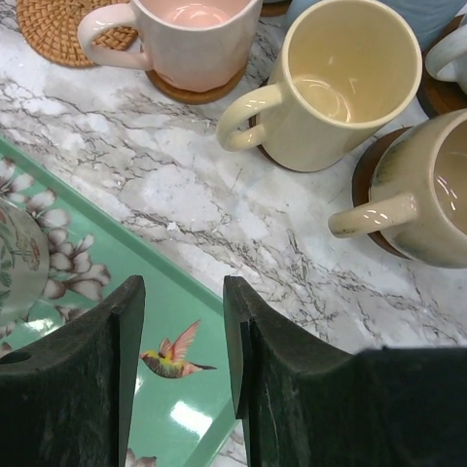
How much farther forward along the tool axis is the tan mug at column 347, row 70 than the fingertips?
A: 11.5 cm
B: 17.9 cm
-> B
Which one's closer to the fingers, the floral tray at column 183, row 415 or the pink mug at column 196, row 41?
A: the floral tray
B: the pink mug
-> B
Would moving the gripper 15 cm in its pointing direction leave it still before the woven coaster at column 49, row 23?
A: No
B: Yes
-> B
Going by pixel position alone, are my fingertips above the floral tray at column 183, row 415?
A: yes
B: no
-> A
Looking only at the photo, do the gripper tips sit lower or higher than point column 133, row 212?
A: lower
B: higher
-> A
